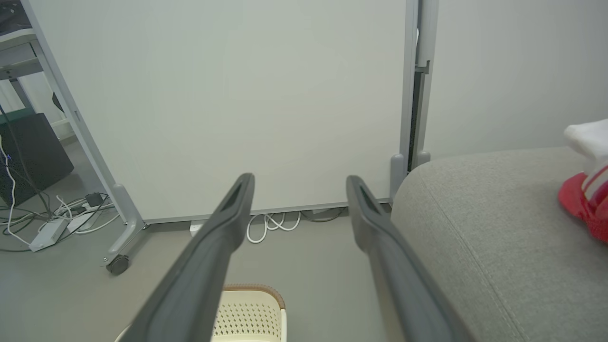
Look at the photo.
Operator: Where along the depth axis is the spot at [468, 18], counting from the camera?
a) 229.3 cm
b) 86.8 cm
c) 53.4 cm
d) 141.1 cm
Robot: c
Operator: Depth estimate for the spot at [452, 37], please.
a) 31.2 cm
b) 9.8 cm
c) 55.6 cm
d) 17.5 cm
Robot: c
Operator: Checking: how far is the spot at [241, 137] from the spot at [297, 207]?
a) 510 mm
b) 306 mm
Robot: b
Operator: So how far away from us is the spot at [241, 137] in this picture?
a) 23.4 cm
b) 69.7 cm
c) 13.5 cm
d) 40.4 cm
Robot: b
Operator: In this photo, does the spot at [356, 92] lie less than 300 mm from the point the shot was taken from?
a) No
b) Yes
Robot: a
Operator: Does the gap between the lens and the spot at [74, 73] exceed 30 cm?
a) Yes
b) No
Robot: a
